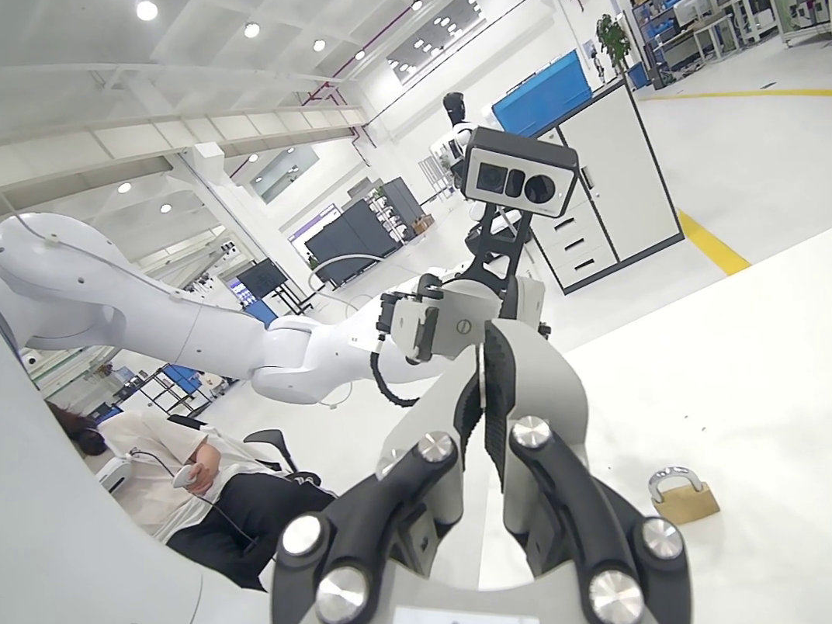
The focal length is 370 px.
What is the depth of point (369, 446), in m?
2.497
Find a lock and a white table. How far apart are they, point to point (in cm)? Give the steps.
Lock: at (684, 496), depth ≈ 28.7 cm
White table: at (823, 390), depth ≈ 30.5 cm
Offset in the image plane ≈ 15.7 cm
Depth offset = 30.5 - 28.7 = 1.8 cm
Distance = sqrt(offset in the image plane^2 + depth offset^2) = sqrt(15.7^2 + 1.8^2) = 15.8 cm
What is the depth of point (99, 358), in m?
4.621
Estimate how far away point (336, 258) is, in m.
5.381
